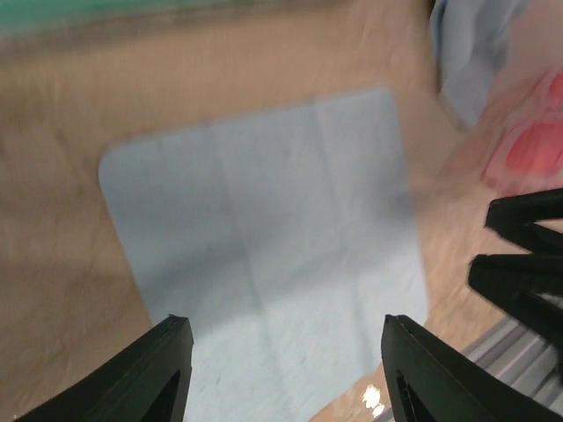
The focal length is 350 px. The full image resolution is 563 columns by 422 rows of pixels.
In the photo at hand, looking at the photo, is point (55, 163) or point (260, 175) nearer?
point (55, 163)

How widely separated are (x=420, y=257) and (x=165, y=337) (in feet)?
0.507

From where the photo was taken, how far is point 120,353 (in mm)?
70

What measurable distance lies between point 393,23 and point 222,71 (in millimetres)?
104

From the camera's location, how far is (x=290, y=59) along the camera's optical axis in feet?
0.471

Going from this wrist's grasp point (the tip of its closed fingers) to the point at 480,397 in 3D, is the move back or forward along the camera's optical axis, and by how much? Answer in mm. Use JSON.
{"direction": "back", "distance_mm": 42}

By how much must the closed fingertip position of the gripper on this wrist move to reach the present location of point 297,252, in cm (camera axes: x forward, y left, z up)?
(5.3, -0.5, 1.6)

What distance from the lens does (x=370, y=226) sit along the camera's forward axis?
0.172 m

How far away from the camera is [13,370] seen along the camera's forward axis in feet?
0.319

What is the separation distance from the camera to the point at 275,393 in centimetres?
14.5

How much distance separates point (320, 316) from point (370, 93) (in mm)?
110

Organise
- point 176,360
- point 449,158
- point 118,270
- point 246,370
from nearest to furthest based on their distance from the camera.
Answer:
point 176,360, point 118,270, point 246,370, point 449,158

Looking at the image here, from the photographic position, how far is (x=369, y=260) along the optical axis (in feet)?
0.565

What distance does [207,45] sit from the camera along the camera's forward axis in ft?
0.409

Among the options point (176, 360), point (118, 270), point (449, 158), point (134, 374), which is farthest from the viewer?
point (449, 158)

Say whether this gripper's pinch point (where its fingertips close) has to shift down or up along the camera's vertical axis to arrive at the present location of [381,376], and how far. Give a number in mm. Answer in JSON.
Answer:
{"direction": "down", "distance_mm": 53}

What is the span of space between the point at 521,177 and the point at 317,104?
0.158m

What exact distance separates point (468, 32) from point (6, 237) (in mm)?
232

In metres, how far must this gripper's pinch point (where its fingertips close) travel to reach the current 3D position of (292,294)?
0.052

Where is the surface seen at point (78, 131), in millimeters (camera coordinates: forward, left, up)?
(104, 62, 25)

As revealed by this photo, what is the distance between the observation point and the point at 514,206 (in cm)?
13.8

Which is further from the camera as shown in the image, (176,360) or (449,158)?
(449,158)

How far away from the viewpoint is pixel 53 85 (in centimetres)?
10.0

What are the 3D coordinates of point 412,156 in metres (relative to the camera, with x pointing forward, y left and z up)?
(0.187, -0.071, 0.030)

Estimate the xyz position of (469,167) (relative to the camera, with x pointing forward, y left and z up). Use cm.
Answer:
(21.7, -11.9, 2.8)

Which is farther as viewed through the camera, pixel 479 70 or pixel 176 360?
pixel 479 70

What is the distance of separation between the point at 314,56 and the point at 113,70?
0.083 meters
